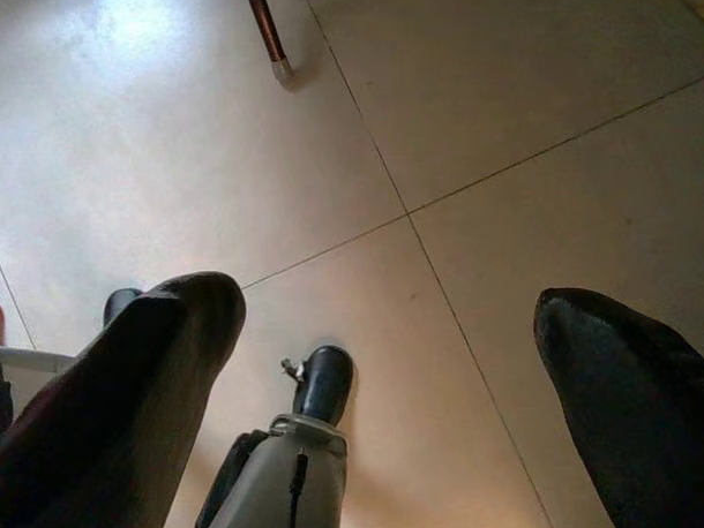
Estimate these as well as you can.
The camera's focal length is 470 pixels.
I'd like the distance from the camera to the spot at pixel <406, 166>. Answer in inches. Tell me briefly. Roughly 25.5 in.
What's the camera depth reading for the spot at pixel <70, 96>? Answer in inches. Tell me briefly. I'd say 26.6 in.
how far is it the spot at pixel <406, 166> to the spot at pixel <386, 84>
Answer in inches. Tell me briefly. It's about 4.6 in.
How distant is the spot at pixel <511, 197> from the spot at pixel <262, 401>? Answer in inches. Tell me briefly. approx 17.7 in
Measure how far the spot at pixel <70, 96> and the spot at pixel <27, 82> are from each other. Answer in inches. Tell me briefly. Roughly 2.8 in in a straight line.
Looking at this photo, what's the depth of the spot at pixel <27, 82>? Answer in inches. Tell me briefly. Looks like 26.8 in.
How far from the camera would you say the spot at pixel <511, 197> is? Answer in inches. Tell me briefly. I'd say 25.2 in.
